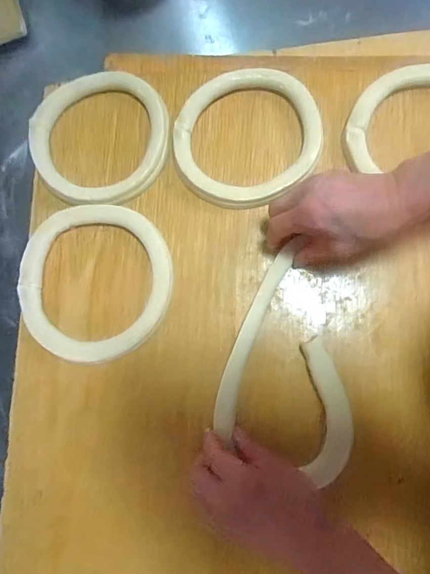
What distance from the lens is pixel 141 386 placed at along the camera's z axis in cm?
40.3

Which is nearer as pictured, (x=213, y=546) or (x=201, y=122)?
(x=213, y=546)

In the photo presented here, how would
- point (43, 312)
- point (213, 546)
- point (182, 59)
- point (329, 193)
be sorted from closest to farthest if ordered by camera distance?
point (329, 193), point (213, 546), point (43, 312), point (182, 59)

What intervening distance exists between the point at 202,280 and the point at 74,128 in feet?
0.79

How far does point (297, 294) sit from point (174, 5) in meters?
0.41

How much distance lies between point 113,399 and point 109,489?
8.7 centimetres

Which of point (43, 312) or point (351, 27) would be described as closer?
point (43, 312)

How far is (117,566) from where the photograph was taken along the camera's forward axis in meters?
0.38

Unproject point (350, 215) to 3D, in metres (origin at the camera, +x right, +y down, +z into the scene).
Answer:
(0.114, -0.060, 0.333)

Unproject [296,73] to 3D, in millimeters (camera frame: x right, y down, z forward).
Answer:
(95, -249, 461)

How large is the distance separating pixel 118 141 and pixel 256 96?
16.7 centimetres

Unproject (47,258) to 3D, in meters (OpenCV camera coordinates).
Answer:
(-0.184, -0.031, 0.436)

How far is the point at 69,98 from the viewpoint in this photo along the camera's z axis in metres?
0.47

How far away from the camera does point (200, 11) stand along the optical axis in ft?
1.68

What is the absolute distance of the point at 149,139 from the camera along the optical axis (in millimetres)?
454

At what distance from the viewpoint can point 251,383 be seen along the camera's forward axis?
384mm

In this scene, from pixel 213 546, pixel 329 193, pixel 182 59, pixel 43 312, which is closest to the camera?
pixel 329 193

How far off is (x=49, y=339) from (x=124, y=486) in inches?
6.59

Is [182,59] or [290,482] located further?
[182,59]

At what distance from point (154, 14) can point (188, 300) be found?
0.38m

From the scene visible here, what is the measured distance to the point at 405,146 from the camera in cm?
43.0

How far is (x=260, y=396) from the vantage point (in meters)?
0.38

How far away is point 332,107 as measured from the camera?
444 millimetres
